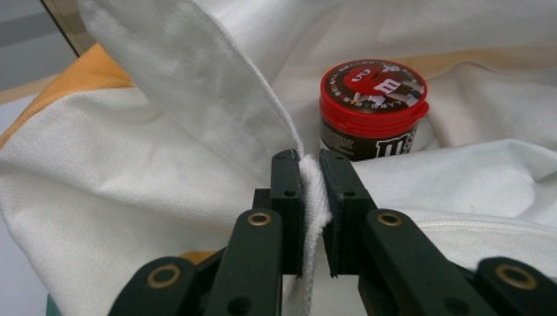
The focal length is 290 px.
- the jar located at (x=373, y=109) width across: 6.2 cm
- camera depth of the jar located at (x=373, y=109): 16.0 cm
